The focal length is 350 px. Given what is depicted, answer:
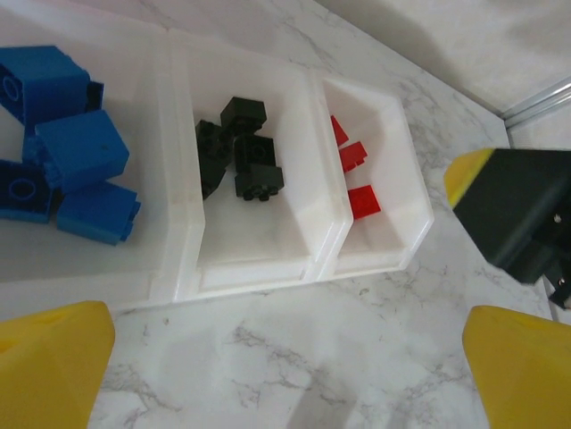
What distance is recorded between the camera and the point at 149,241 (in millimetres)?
221

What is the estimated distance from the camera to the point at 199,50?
0.25 meters

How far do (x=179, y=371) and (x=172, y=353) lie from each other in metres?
0.01

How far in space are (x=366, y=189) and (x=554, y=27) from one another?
0.44 metres

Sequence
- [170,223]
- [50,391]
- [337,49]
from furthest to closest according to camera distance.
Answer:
[337,49] > [170,223] > [50,391]

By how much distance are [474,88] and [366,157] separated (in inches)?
16.64

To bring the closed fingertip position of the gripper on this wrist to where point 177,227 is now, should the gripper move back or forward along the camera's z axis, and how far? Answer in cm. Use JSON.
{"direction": "forward", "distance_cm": 10.6}

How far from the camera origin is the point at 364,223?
391 mm

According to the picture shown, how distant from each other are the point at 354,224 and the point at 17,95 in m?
0.31

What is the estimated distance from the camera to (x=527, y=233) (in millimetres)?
154

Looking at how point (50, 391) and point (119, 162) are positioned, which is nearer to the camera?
point (50, 391)

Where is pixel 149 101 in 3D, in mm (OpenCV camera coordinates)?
(-91, -75, 235)

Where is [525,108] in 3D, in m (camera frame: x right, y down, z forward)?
(0.489, -0.211, 0.699)

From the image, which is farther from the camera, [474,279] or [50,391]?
[474,279]

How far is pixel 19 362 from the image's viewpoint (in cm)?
6.5

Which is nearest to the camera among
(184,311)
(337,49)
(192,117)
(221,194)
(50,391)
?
(50,391)

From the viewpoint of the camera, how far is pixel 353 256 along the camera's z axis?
0.31 metres

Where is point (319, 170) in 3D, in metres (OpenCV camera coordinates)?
(0.028, -0.033, 0.275)

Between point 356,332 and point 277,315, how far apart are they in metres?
0.09

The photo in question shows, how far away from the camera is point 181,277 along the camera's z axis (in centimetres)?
22.2

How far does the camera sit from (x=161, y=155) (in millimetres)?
208

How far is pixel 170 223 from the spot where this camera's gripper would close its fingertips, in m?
0.12

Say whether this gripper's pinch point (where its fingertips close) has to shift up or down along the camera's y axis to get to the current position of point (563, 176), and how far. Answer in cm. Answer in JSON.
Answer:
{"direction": "up", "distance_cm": 4.5}

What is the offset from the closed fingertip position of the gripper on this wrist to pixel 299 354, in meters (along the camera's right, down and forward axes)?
(0.012, 0.093, 0.207)

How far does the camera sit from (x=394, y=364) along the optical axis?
1.169ft

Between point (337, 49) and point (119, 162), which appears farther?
point (337, 49)

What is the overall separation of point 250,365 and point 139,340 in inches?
3.45
